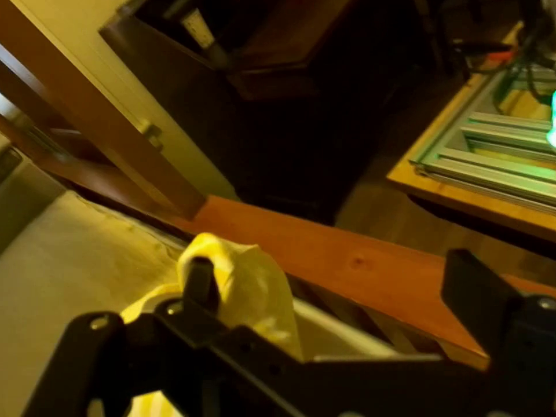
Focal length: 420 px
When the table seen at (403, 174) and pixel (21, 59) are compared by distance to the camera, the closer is pixel (21, 59).
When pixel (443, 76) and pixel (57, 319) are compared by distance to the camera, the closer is pixel (57, 319).
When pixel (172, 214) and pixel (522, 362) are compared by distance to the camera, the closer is pixel (522, 362).
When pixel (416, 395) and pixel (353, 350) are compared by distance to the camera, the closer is pixel (416, 395).
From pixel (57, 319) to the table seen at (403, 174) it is 71 cm.
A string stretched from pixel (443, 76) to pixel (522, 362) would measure 203 cm.
